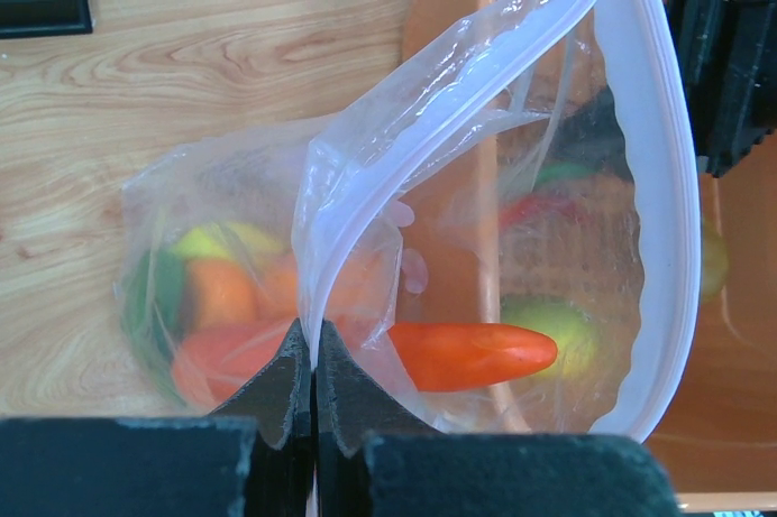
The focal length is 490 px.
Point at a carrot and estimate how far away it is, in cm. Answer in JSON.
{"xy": [459, 356], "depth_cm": 16.0}
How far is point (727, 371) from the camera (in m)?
0.376
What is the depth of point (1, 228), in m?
0.319
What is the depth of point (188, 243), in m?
0.337
